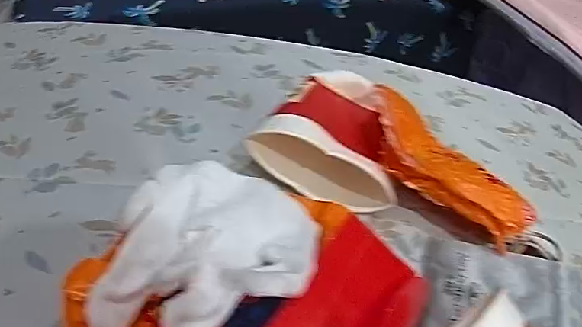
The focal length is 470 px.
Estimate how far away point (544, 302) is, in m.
0.23
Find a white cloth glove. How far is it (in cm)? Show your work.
Position in the image: (210, 235)
Edge pixels: (116, 251), (317, 245)
Span in pixels = sqrt((317 - 116)^2 + (251 - 245)^2) = 201 px
Actual span ≈ 8.4 cm
Distance from the camera = focal length * actual span / span in pixels = 470 * 8.4 / 201 = 19.6 cm
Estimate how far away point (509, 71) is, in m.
0.74
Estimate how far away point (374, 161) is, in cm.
27.4
